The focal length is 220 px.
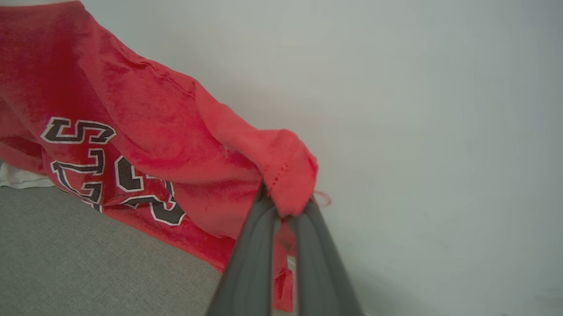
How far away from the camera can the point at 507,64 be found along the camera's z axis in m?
0.169

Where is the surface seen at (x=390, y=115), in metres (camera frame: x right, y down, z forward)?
(0.120, -0.044, 0.232)

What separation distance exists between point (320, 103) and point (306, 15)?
0.092 meters

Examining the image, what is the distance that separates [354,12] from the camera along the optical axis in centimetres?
19.6

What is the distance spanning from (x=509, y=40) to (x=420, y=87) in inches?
2.79

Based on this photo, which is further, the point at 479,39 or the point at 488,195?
the point at 488,195

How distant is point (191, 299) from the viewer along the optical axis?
22.2cm

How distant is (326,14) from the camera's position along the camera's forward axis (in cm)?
20.6

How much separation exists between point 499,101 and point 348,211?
0.733ft

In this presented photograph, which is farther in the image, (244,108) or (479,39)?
(244,108)

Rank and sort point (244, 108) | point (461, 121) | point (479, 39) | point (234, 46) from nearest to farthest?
point (479, 39) → point (461, 121) → point (234, 46) → point (244, 108)

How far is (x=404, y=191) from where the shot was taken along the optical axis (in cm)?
27.6

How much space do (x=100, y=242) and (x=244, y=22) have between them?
0.948 feet

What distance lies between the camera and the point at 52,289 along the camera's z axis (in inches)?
7.21

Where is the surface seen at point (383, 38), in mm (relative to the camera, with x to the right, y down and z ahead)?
(96, -109, 197)

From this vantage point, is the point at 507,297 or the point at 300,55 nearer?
the point at 300,55

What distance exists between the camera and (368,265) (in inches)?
15.42

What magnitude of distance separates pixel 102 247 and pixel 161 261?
6.2 cm

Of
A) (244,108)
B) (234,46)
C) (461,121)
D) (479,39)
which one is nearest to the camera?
(479,39)

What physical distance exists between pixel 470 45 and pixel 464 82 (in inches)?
1.22

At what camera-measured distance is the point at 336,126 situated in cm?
26.6

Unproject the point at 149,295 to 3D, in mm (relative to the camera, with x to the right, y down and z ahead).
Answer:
(-131, 141, 210)

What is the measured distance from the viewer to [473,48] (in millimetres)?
174
